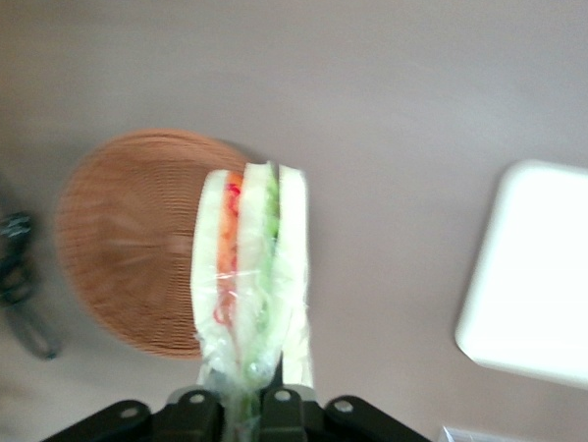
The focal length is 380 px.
Work out which of point (135, 414) and point (362, 316) is closer to the camera. Tell me briefly.

Pretty sure it's point (135, 414).

Which would the camera see as farther away: point (558, 32) or point (42, 241)? Tell me briefly.

Point (42, 241) is the farther one.

Camera-to-point (104, 56) range (cm)? Tell me briefly.

Its depth is about 47.3 centimetres.

Along the viewing direction, how far away is point (2, 178) (cm)? Tell me briefly.

Approximately 52.3 centimetres.

